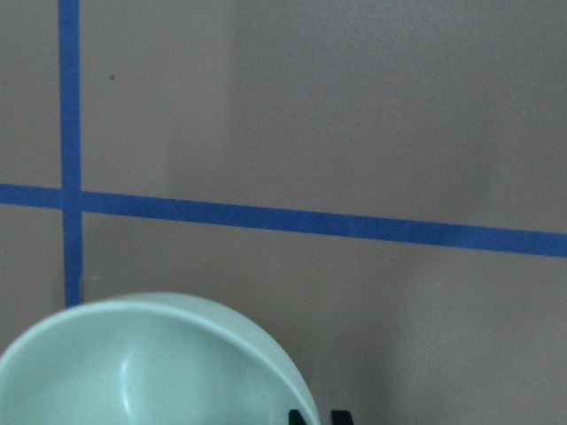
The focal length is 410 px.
Prompt: Tell me the distance between point (557, 27) and point (94, 351). Report lengths in inches. Format: JSON
Response: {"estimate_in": 9.2}

Prompt: Looking at this photo, would you say point (557, 27) is nearer to the camera than point (35, 168)? Format: JSON
Response: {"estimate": true}

Prompt: Please tell me whether point (91, 142) or point (553, 107) is farther from the camera. Format: JSON
Response: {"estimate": "point (91, 142)"}

